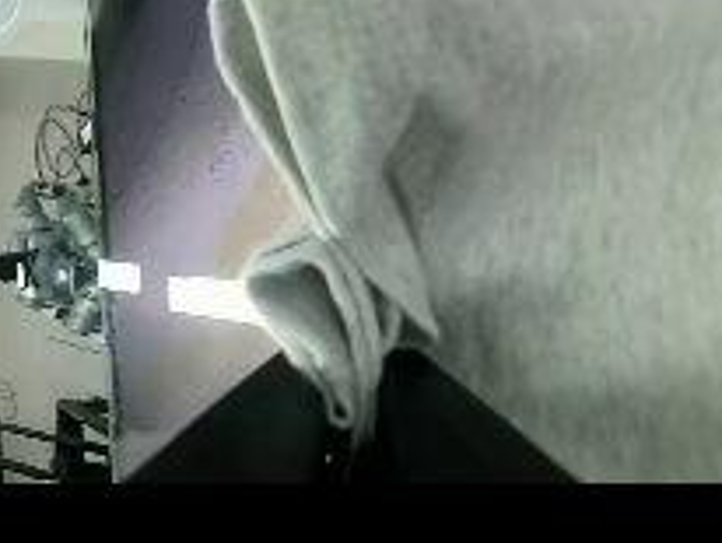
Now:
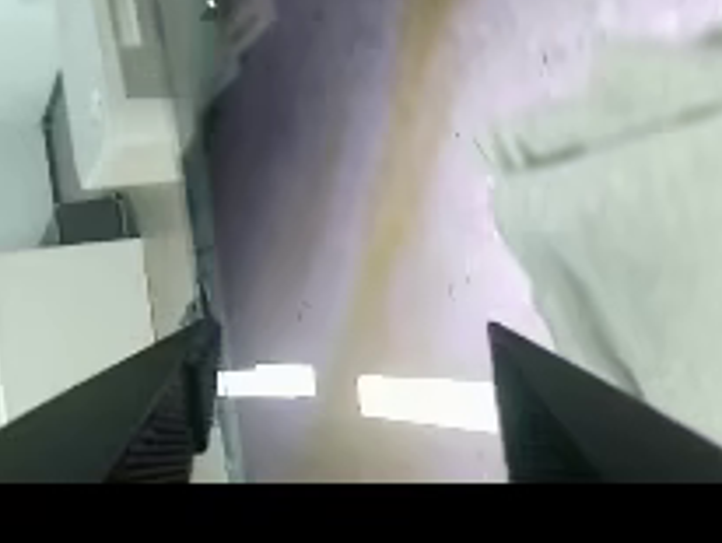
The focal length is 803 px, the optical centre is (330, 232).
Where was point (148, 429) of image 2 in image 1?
on the gripper
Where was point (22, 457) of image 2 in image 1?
on the gripper
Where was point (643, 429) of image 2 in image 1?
on the gripper
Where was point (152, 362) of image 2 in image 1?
on the gripper
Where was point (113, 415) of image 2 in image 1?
on the gripper
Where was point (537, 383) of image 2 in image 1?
on the gripper
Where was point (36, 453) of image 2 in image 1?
on the gripper
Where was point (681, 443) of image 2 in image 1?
on the gripper
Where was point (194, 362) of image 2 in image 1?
on the gripper
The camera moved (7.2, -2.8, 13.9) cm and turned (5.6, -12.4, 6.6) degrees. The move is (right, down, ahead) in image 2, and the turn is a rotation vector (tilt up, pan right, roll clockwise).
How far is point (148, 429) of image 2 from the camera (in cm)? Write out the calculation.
Match in image 1: it moves with the camera, so can't triangulate
Depth ≈ 14.7 cm
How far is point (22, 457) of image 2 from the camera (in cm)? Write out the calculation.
Match in image 1: it moves with the camera, so can't triangulate
Depth ≈ 12.8 cm
